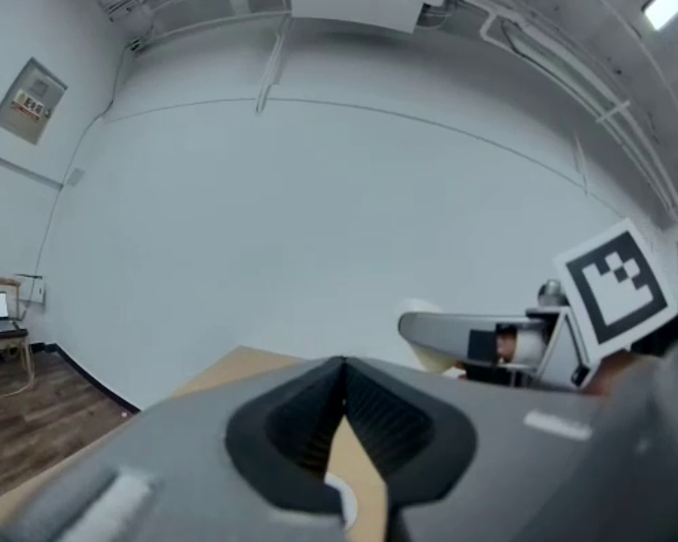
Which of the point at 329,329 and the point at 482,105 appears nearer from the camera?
the point at 329,329

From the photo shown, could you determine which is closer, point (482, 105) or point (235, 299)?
point (235, 299)

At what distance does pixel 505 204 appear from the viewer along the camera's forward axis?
95.5cm

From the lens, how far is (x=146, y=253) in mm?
832

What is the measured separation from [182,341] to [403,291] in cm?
108.1

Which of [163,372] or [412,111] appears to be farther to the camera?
[412,111]

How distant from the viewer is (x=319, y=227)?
895mm

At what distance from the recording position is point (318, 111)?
3.014 ft

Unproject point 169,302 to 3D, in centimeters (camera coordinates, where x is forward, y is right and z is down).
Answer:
(83.5, -82.7, 16.6)

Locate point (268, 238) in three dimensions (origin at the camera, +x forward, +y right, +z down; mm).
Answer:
(880, -317, -145)

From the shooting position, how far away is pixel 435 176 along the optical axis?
936mm

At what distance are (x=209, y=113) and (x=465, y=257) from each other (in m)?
1.623

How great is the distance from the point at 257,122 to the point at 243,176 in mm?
341

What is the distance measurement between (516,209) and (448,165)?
0.498 meters

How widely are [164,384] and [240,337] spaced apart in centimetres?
57.3

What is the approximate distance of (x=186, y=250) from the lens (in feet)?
2.794

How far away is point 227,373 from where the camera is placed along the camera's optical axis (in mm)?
599

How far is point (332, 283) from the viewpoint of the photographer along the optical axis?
88.9 centimetres

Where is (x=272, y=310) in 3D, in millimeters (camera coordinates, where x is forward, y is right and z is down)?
(870, -291, 176)

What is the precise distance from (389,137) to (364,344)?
40.53 inches

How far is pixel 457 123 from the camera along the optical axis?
0.959 metres
